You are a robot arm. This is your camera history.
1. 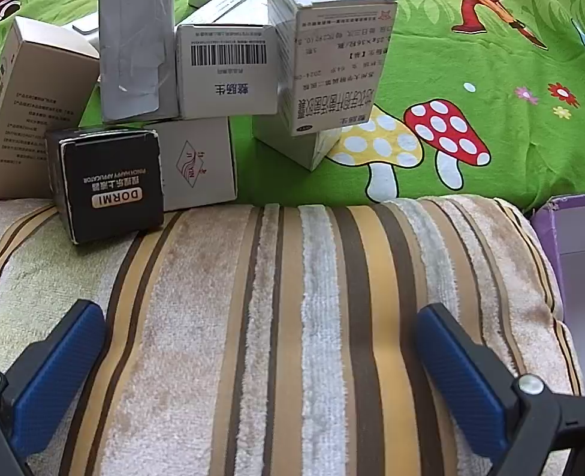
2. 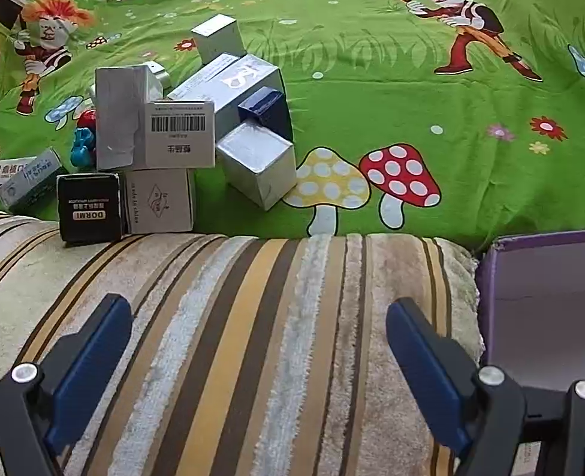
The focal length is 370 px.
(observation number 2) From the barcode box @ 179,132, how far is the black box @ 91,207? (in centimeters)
6.7 centimetres
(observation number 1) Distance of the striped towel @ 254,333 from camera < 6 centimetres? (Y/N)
N
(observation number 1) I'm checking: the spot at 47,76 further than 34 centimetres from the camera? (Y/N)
N
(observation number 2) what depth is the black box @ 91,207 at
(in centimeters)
18.6 centimetres
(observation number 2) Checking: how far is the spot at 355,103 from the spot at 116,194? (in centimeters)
20.5 centimetres
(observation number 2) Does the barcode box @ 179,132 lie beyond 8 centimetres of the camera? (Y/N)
Y
